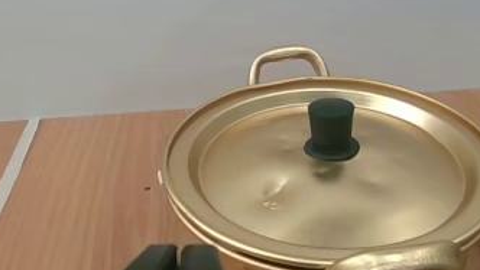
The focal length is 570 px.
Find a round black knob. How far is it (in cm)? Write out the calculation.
Position in the image: (333, 145)
Opposite edges: (331, 98), (331, 160)
Size in the image = 160 - 98 = 62 px
Physical size ≈ 3.0 cm
Distance = focal length · physical size / size in the image = 570 · 3.0 / 62 = 27.6 cm
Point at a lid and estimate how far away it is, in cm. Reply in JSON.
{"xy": [313, 171], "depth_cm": 27.0}
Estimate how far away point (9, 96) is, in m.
0.479
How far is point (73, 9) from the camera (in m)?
0.446
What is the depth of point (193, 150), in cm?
29.8
